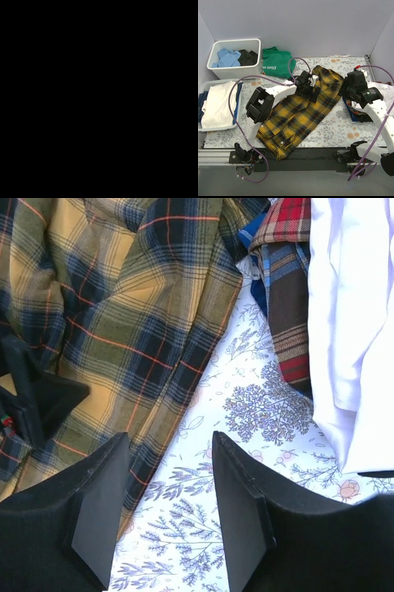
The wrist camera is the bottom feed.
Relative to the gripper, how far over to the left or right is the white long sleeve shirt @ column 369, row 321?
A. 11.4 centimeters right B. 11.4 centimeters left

A. 11.4 centimeters right

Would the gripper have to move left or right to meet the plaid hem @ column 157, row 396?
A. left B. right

A. left

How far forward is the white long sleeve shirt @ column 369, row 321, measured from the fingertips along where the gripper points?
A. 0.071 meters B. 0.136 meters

A. 0.071 meters

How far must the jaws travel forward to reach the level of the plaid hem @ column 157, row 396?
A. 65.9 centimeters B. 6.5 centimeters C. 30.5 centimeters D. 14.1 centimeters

D. 14.1 centimeters

